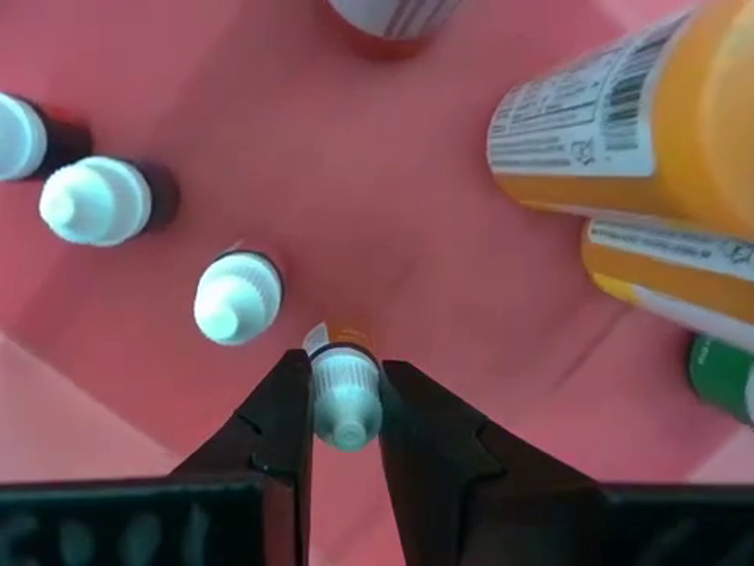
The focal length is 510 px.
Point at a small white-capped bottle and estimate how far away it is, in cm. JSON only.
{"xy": [239, 293], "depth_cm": 9.4}
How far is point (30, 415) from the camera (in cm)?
15.0
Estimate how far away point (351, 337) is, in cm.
12.8
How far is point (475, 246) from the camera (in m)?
0.14
